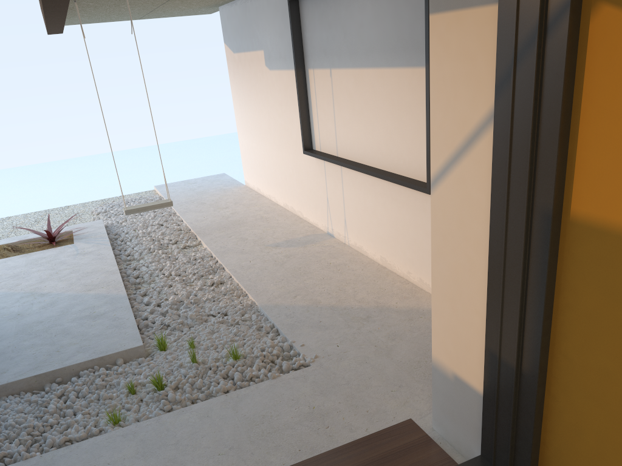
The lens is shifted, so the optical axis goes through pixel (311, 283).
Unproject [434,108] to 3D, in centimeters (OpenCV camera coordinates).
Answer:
(43, -61, 187)

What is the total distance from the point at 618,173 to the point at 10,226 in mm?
7133

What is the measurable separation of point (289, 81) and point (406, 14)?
6.76ft

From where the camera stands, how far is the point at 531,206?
152 centimetres

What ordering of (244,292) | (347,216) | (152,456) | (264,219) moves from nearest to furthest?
1. (152,456)
2. (244,292)
3. (347,216)
4. (264,219)

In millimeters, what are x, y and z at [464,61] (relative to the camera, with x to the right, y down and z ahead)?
(480, -695, 1677)

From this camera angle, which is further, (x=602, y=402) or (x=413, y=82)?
(x=413, y=82)

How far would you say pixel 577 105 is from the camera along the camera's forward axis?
1347 mm

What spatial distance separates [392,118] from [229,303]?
173cm

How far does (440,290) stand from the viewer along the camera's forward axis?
83.4 inches

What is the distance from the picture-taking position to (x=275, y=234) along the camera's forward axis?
526 cm

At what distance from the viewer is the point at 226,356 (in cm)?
322

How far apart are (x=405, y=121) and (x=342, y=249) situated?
1.49 meters

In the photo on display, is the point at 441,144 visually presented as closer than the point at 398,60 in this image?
Yes

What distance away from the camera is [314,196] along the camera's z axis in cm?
519

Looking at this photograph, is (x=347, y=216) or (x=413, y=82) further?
(x=347, y=216)

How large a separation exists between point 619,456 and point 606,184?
765mm

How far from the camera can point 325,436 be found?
2.48 meters

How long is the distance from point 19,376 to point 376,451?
218cm

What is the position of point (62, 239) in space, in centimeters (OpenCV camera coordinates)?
(-263, -46, 568)

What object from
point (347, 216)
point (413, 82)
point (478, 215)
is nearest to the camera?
point (478, 215)

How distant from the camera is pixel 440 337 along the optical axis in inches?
86.8

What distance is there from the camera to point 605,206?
134 cm
